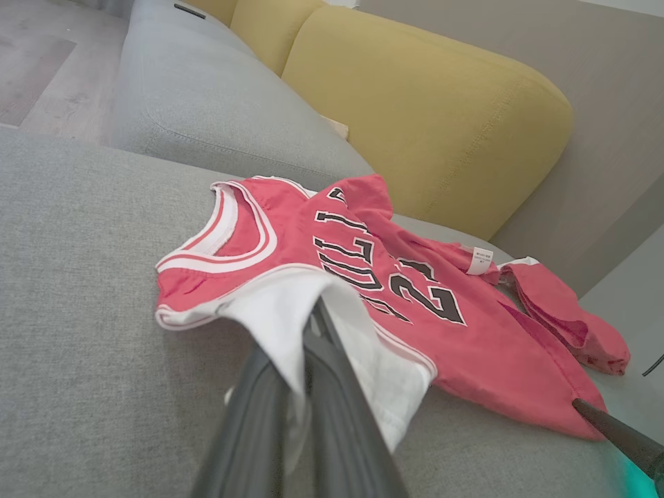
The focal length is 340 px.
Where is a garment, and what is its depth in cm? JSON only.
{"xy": [286, 232], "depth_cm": 28.9}
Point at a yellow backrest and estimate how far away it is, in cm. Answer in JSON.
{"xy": [458, 118], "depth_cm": 70.4}
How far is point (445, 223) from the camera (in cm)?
79.8
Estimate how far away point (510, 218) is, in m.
0.883
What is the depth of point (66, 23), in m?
2.026
